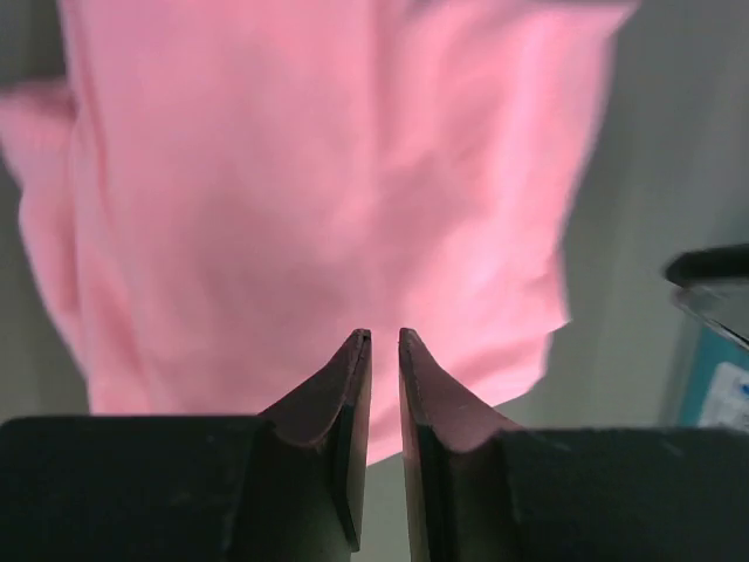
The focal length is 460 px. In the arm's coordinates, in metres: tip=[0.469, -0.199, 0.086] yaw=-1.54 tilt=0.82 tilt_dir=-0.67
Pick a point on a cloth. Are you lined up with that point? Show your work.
Cloth: pixel (259, 180)
Going straight down, the gripper lands at: (311, 297)
Error right in the picture ≈ -0.019 m
Error up in the picture ≈ 0.050 m
Picture right, in the arm's axes = (cos(yaw), sin(yaw)) = (cos(-1.54), sin(-1.54)) = (0.031, -1.000)
Picture up, in the arm's axes = (-sin(yaw), cos(yaw)) = (1.000, 0.031)
Move = error right * picture right + error up * picture up = -0.019 * (0.031, -1.000) + 0.050 * (1.000, 0.031) = (0.049, 0.021) m
Goal = tip + move = (0.469, -0.199) + (0.049, 0.021) = (0.518, -0.178) m
Distance to move = sqrt(0.049^2 + 0.021^2) = 0.053 m
Lined up (within 0.02 m)? 0.053 >= 0.02, so no
